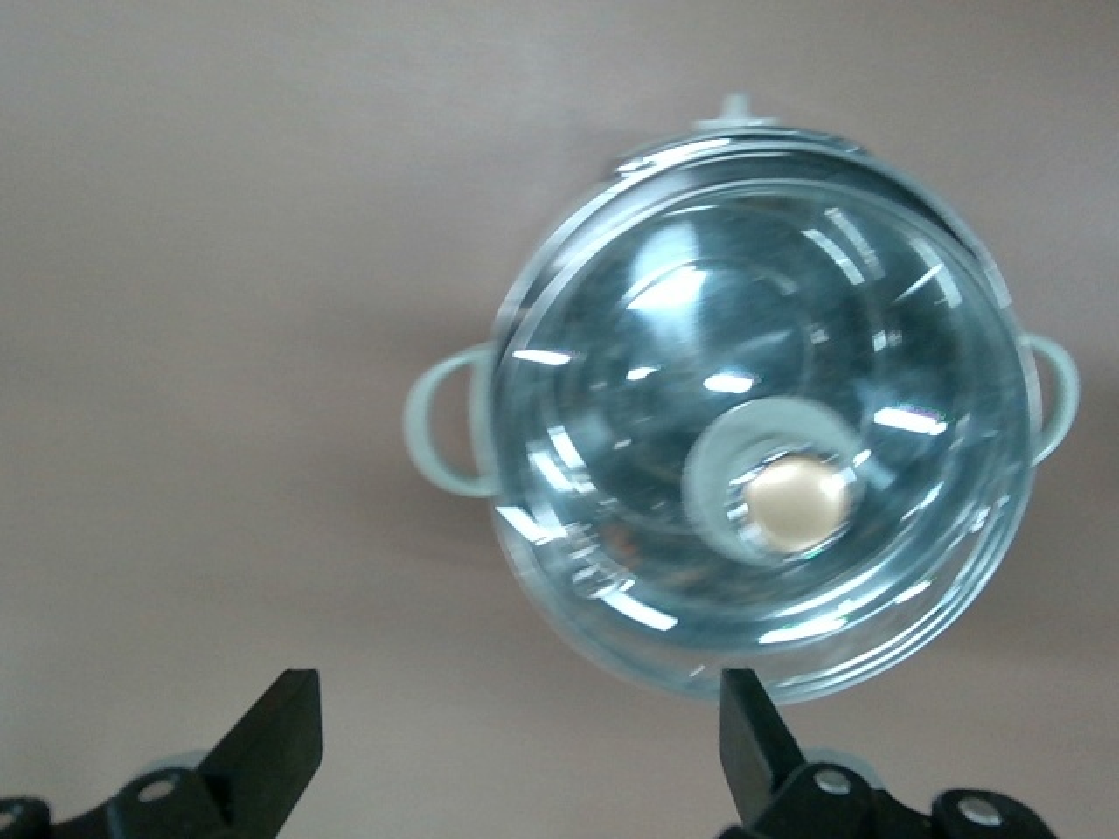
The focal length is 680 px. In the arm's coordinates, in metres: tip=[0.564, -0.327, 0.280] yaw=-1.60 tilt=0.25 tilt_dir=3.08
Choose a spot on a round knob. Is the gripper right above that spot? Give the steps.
Round knob: at (798, 500)
Where the gripper would land: (545, 436)
Offset right in the picture ~ 0.094 m
Offset up in the picture ~ 0.006 m (measured parallel to the ground, though from here the point appears below the landing spot)
Picture right, in the arm's axes = (cos(yaw), sin(yaw)) = (cos(-1.60), sin(-1.60)) = (-0.029, -1.000)
Picture up, in the arm's axes = (-sin(yaw), cos(yaw)) = (1.000, -0.029)
Move = offset right * picture right + offset up * picture up = 0.094 * (-0.029, -1.000) + 0.006 * (1.000, -0.029) = (0.003, -0.094) m
Goal = tip + move = (0.564, -0.327) + (0.003, -0.094) = (0.567, -0.421) m
Distance to move = sqrt(0.003**2 + (-0.094)**2) = 0.094 m
Lined up (within 0.02 m)? 0.094 >= 0.02, so no
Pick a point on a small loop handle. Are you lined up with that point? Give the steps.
Small loop handle: at (439, 422)
Where the gripper would land: (545, 436)
Offset right in the picture ~ -0.073 m
Offset up in the picture ~ -0.029 m (measured parallel to the ground, though from here the point appears above the landing spot)
Picture right, in the arm's axes = (cos(yaw), sin(yaw)) = (cos(-1.60), sin(-1.60)) = (-0.029, -1.000)
Picture up, in the arm's axes = (-sin(yaw), cos(yaw)) = (1.000, -0.029)
Move = offset right * picture right + offset up * picture up = -0.073 * (-0.029, -1.000) + (-0.029) * (1.000, -0.029) = (-0.027, 0.074) m
Goal = tip + move = (0.564, -0.327) + (-0.027, 0.074) = (0.537, -0.253) m
Distance to move = sqrt((-0.027)**2 + 0.074**2) = 0.079 m
Lined up (within 0.02 m)? 0.079 >= 0.02, so no
